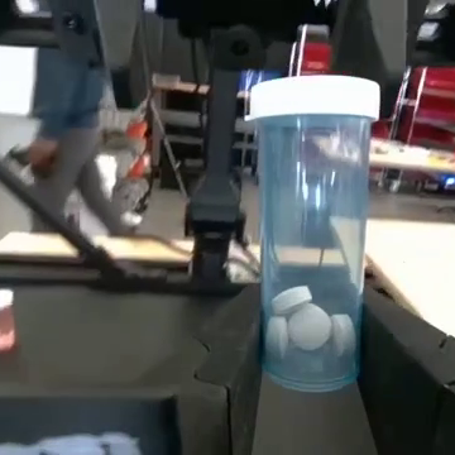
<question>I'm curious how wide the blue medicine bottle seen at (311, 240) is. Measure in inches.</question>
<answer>About 0.9 inches, judging by the image.</answer>
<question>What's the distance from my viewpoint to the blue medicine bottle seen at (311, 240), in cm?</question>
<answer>8.6 centimetres from the camera.</answer>
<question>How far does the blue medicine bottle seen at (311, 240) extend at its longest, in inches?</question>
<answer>It comes to about 2.6 inches.</answer>
